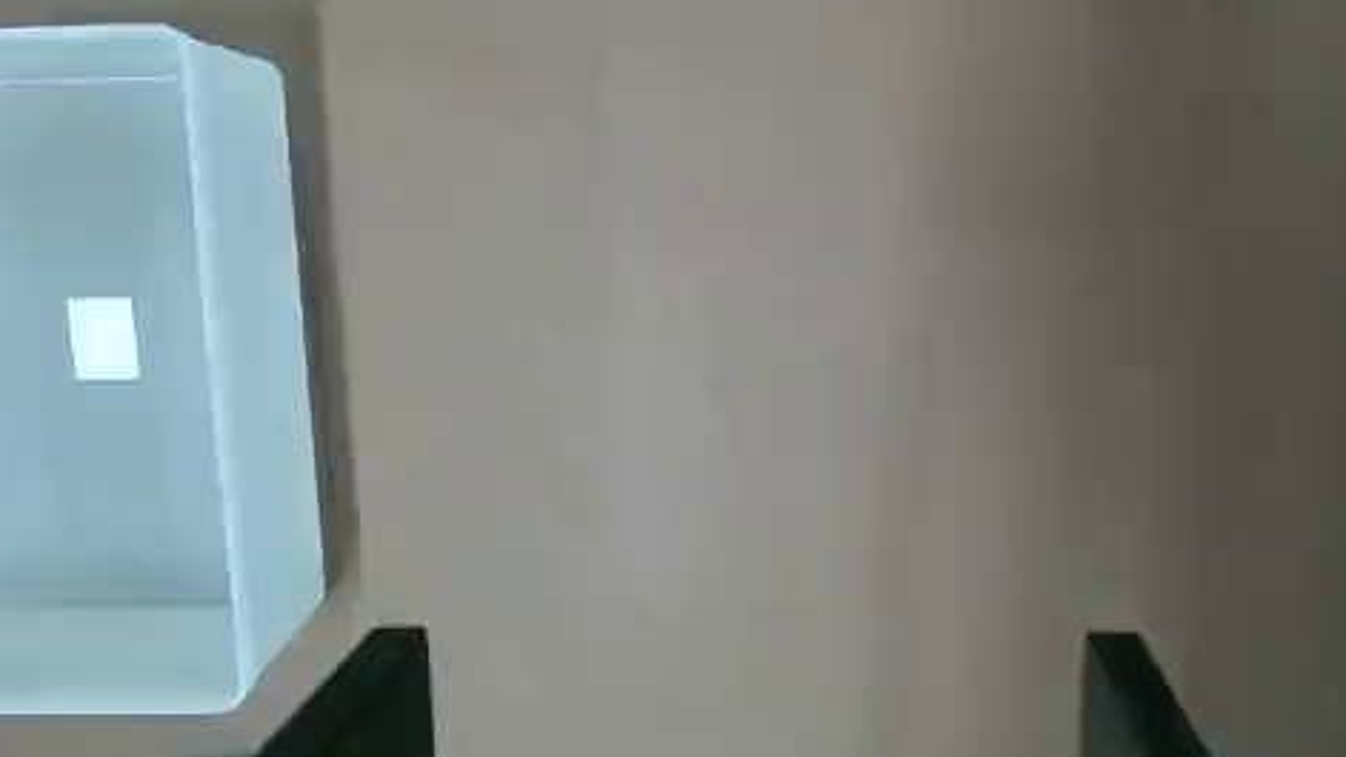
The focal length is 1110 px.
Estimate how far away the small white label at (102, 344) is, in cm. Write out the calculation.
Real size ≈ 4.7 cm
Edges: (102, 298), (102, 381)
Size in the image = 381 − 298 = 83 px
Distance from the camera = focal length × real size ÷ size in the image = 1110 × 4.7 ÷ 83 = 62.9 cm
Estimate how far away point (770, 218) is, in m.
0.595
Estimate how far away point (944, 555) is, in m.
0.616
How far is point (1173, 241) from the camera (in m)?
0.590
